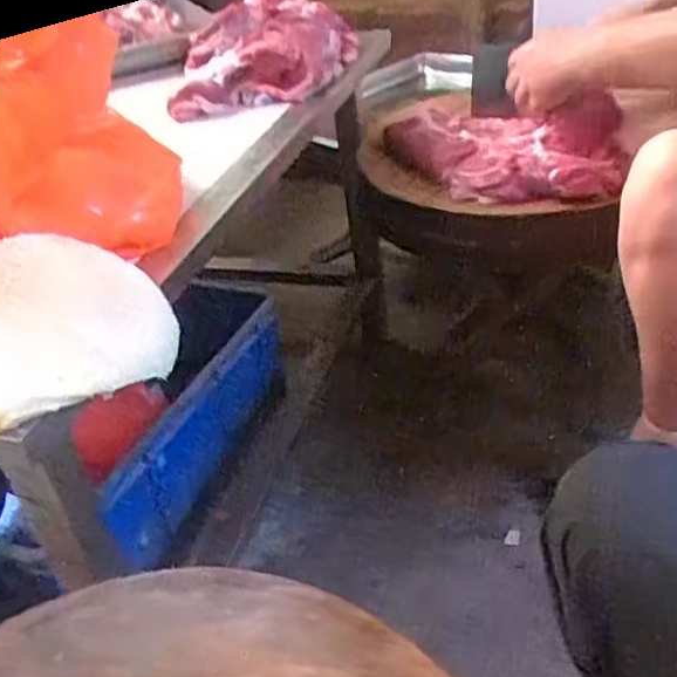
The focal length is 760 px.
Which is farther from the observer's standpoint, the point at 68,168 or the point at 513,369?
the point at 513,369

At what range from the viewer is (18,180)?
595 millimetres

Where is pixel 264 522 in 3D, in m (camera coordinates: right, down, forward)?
(-0.102, 0.254, 1.047)

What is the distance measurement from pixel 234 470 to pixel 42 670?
536 mm

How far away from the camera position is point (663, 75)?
0.78 m

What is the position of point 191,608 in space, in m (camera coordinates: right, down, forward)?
(-0.104, 0.192, 0.539)

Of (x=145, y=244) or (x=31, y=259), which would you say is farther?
(x=145, y=244)

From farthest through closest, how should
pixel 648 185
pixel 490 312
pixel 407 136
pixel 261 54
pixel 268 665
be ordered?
pixel 490 312
pixel 407 136
pixel 261 54
pixel 648 185
pixel 268 665

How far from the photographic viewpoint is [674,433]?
93.1 cm

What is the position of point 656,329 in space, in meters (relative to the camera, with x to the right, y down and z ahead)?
(0.335, -0.009, 0.807)

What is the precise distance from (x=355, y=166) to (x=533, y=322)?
0.33 m

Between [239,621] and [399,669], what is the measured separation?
0.380 ft

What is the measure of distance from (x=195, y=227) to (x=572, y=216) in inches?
17.29

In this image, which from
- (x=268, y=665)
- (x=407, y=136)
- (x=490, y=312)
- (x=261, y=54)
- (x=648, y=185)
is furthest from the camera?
(x=490, y=312)

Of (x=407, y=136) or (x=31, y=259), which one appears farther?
(x=407, y=136)

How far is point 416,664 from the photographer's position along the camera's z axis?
492 millimetres

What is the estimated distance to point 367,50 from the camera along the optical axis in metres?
0.94

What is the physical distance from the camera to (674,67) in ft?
2.52

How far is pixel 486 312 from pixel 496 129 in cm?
26.6

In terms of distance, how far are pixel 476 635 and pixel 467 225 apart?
537mm

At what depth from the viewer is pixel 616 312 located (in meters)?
1.03

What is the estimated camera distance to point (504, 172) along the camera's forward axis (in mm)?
864

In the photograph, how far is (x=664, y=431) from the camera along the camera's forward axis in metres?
0.93
